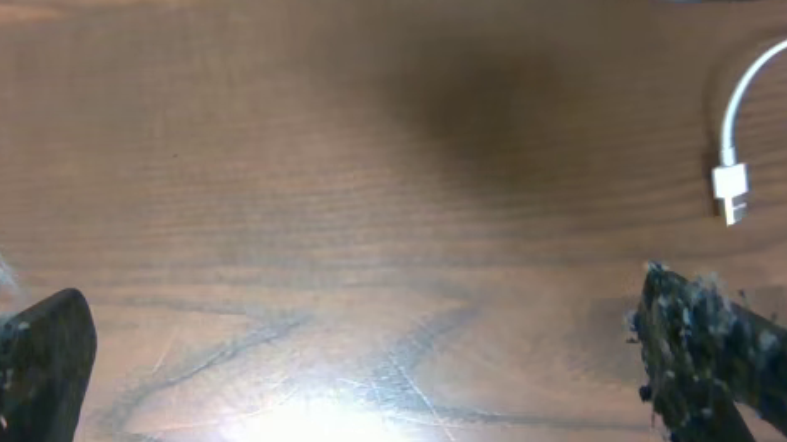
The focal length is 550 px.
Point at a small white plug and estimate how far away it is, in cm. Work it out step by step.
Pixel: (730, 176)
Endpoints: (728, 167), (735, 221)
Apparent size = sqrt((735 - 728)^2 + (221 - 167)^2) = 54 px
Physical size: about 2.5 cm
Distance = focal length * physical size / apparent size = 550 * 2.5 / 54 = 25.5 cm
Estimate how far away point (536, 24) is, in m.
0.279
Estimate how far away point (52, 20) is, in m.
0.319
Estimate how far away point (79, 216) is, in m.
0.289
